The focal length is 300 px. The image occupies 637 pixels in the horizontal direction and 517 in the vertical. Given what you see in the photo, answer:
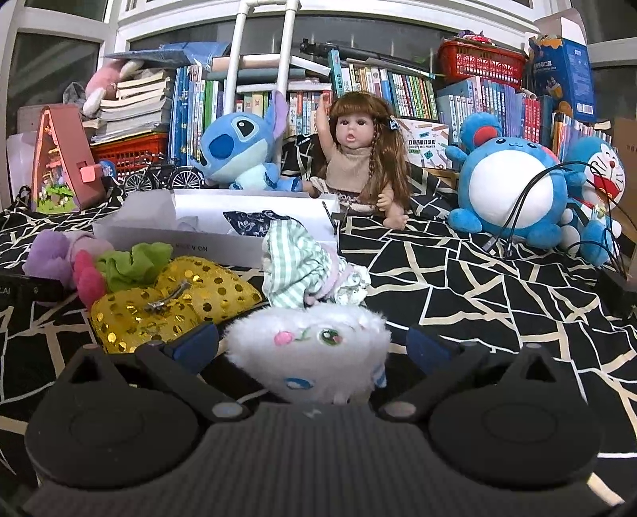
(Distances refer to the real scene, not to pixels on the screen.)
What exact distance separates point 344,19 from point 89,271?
2.915 ft

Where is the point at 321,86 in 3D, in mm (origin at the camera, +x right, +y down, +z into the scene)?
(13, -346, 541)

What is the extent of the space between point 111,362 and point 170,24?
1014 millimetres

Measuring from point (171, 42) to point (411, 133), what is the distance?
31.06 inches

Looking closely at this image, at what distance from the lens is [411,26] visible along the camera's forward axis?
628 mm

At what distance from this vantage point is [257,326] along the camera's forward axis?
15.6 cm

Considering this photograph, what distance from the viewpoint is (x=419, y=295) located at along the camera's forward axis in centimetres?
26.4

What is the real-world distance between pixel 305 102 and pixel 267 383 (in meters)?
0.581

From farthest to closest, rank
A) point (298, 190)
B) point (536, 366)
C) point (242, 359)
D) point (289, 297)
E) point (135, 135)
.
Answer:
point (135, 135) → point (298, 190) → point (289, 297) → point (242, 359) → point (536, 366)

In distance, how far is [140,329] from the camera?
5.72 inches

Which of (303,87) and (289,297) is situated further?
(303,87)

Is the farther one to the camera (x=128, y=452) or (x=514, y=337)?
(x=514, y=337)

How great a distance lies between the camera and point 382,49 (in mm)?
723

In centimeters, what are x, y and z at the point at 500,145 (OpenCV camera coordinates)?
(32.0, -18.9, 41.5)

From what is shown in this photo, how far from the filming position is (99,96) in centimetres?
49.4

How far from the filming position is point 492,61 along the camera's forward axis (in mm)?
493

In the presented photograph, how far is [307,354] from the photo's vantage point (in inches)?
5.52

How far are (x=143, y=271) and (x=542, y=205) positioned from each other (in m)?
0.514

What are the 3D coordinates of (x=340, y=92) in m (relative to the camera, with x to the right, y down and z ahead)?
(0.055, -0.346, 0.562)

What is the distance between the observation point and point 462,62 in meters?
0.520

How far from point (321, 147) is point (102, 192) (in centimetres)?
51.6

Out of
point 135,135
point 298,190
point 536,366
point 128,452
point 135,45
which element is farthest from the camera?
point 135,45

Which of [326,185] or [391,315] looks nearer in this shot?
[391,315]
